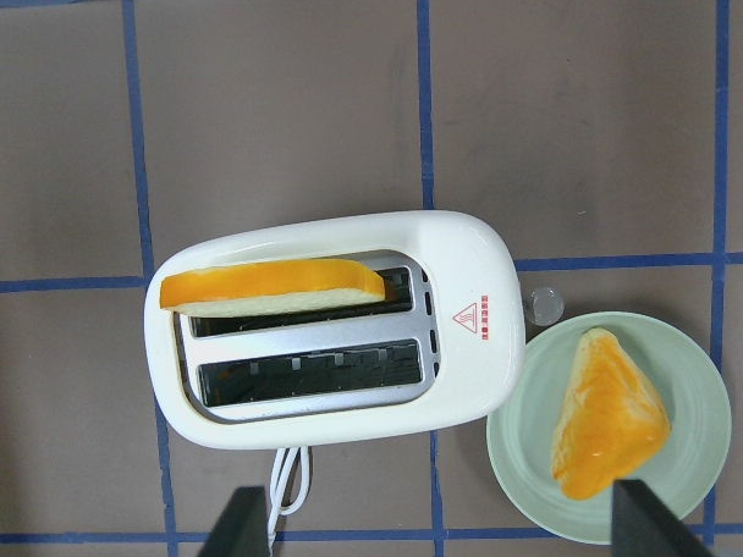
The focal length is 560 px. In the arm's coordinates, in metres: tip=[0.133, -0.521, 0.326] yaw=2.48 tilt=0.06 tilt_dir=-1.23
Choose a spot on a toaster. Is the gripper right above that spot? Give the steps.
Toaster: at (424, 359)
Spot straight below the gripper: (431, 373)
Offset right in the picture ~ -0.004 m
Offset up in the picture ~ 0.008 m
Picture right, in the arm's axes = (cos(yaw), sin(yaw)) = (cos(2.48), sin(2.48)) = (-0.789, 0.614)
Picture up, in the arm's axes = (-sin(yaw), cos(yaw)) = (-0.614, -0.789)
Move = offset right * picture right + offset up * picture up = -0.004 * (-0.789, 0.614) + 0.008 * (-0.614, -0.789) = (-0.002, -0.009) m
Goal = tip + move = (0.133, -0.521) + (-0.002, -0.009) = (0.131, -0.530) m
Length of the move = sqrt((-0.002)**2 + (-0.009)**2) = 0.009 m
Lined up (within 0.02 m)? 0.009 < 0.02, so yes
